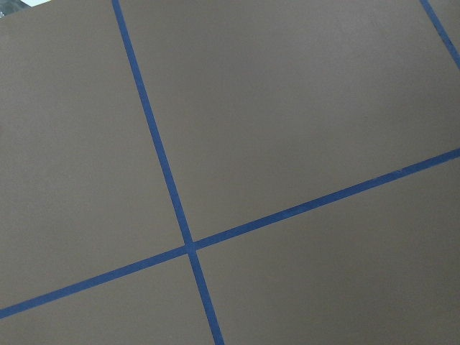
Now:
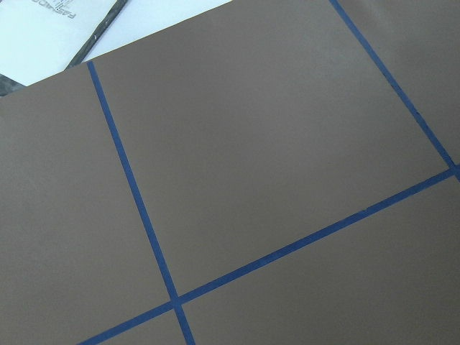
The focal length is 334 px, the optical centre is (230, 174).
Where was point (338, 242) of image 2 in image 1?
[368, 201]
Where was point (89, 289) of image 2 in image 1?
[98, 226]
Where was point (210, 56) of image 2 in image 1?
out of view
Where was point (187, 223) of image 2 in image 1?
[208, 167]
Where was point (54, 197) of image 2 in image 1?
[64, 126]
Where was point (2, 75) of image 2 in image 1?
out of view
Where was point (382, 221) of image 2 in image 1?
[418, 183]
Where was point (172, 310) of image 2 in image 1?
[186, 255]
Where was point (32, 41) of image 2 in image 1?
out of view
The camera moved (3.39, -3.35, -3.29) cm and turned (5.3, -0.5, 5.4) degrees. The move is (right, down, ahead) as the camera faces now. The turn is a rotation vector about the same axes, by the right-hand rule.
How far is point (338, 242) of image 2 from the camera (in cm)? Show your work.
In image 1: (368, 201)
Lens distortion: small
Corrected for the turn = (368, 201) rotated by (-5.3, 0.5, -5.4) degrees = (376, 219)
Shift in x = 376 - 338 = 38 px
Pixels from centre = 376 - 230 = 146 px
Depth = (focal length · move right - pixels from centre · move ahead) / shift = (334 · 3.39 - 146 · (-3.29)) / 38 = (1132.26 - (-480.34)) / 38 = 1612.6 / 38 = 42.4 cm
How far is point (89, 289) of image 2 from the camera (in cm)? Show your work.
In image 1: (98, 226)
Lens distortion: small
Corrected for the turn = (98, 226) rotated by (-5.3, 0.5, -5.4) degrees = (106, 270)
Shift in y = 270 - 289 = -19 px
Pixels from centre = 270 - 174 = 96 px
Depth = (focal length · move down - pixels from centre · move ahead) / shift = (334 · (-3.35) - 96 · (-3.29)) / (-19) = (-1118.9 - (-315.84)) / (-19) = -803.06 / (-19) = 42.3 cm
